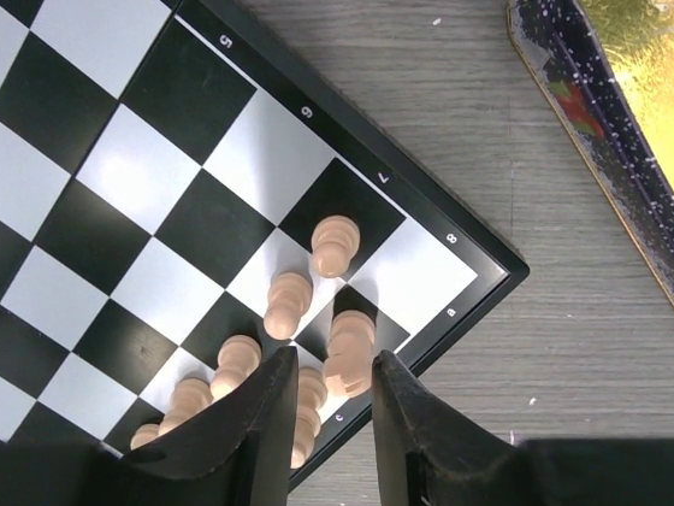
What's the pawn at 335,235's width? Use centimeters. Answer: About 1.5 cm.
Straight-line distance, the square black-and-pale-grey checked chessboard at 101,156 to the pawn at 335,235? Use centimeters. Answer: About 8.3 cm.
